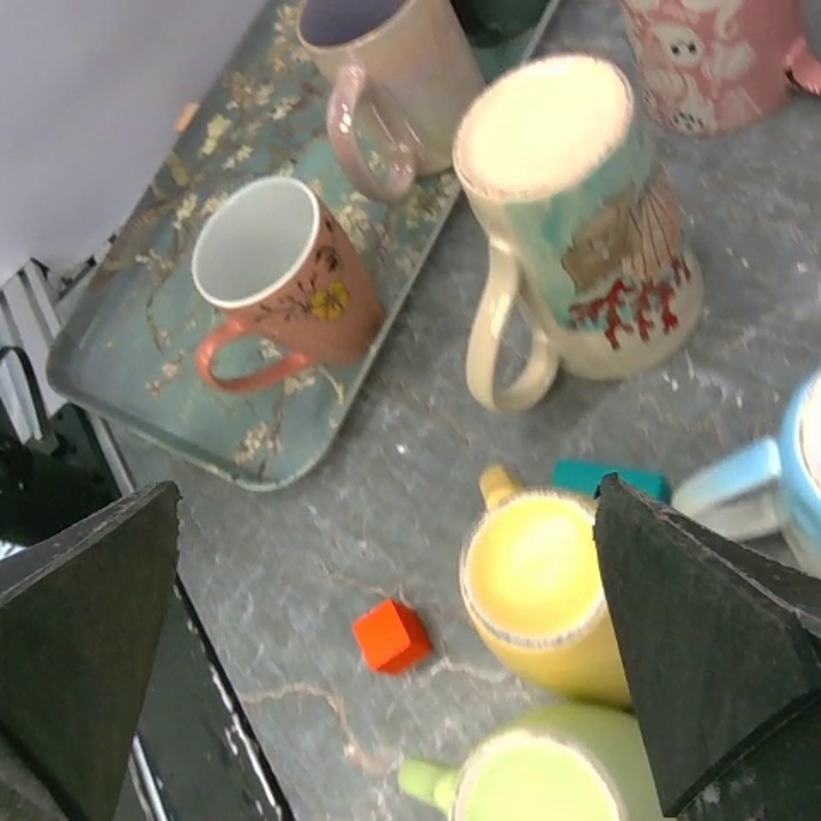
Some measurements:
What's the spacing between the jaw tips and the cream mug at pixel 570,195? 17.6 centimetres
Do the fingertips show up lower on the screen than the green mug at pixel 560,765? no
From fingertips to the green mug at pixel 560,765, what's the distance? 13.4 centimetres
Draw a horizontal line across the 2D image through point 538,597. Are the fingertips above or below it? above
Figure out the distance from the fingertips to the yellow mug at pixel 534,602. 12.5 centimetres
